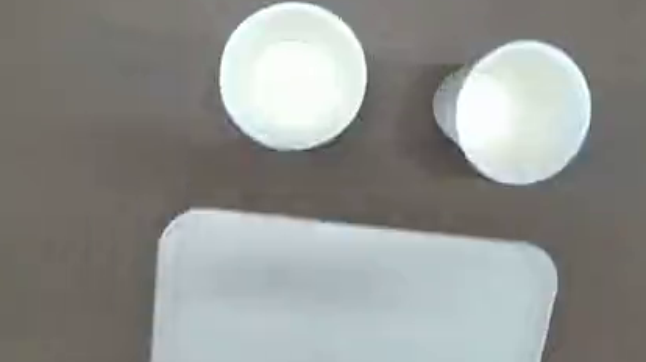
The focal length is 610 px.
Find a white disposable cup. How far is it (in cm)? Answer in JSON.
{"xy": [514, 108], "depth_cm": 43.2}
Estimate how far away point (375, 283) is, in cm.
46.7
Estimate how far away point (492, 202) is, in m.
0.461
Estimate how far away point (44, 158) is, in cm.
43.4
